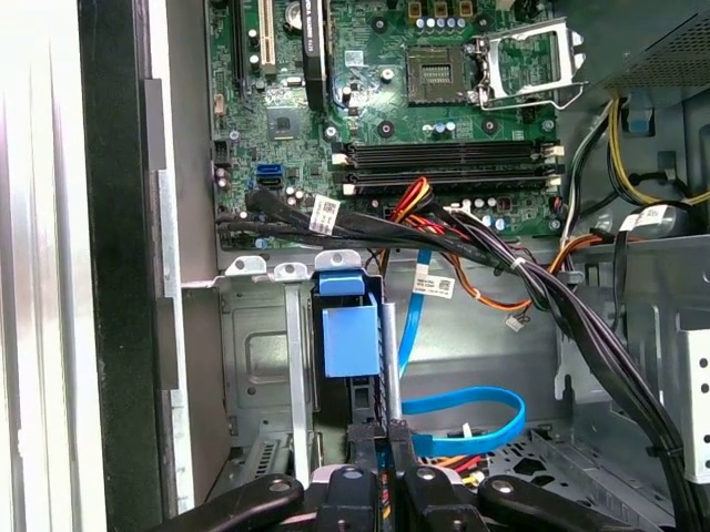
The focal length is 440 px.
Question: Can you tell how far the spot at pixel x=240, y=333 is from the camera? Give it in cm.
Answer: around 31.3 cm

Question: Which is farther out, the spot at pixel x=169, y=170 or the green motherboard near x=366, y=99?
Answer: the green motherboard near x=366, y=99

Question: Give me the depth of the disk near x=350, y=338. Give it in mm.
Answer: around 166 mm

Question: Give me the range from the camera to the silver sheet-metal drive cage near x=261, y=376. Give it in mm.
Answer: around 314 mm

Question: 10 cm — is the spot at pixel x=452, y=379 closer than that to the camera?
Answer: no

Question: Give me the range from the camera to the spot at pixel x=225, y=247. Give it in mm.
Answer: around 300 mm

